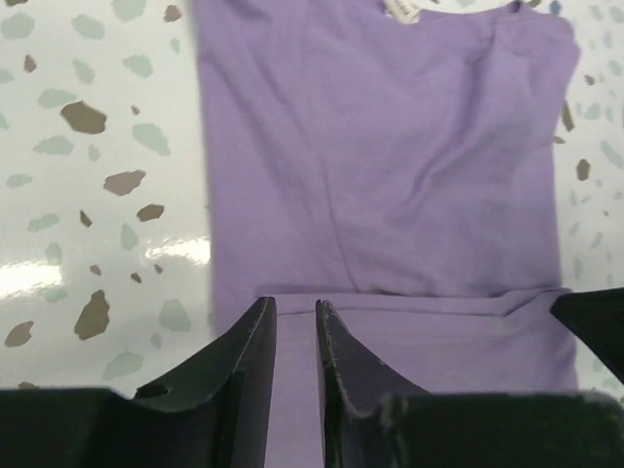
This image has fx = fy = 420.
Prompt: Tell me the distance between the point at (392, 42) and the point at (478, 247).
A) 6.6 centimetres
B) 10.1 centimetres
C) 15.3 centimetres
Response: C) 15.3 centimetres

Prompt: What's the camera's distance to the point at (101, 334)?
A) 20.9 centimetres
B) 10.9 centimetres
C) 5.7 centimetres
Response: A) 20.9 centimetres

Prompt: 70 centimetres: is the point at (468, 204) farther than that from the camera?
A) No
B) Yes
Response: A) No

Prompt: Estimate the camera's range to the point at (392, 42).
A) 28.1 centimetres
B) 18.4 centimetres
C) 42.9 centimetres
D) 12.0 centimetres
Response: A) 28.1 centimetres

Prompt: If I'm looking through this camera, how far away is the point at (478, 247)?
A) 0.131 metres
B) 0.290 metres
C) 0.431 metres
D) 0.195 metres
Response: B) 0.290 metres

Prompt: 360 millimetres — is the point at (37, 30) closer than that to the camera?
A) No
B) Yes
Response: B) Yes

